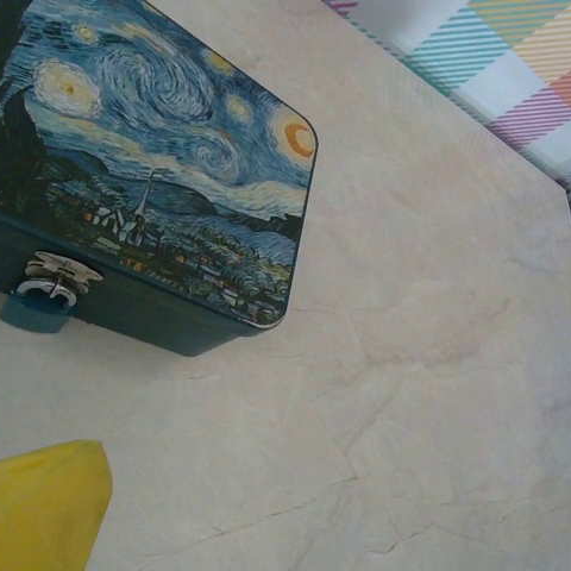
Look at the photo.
Judging by the camera image, is 'the gripper is not to the left of the padlock' false or true?
True
For someone behind the camera facing the same way, is the tin at (167,155) on their right-hand side?
No
If the padlock gets towed away from the middle of the image, which side goes first, right or left?
Left
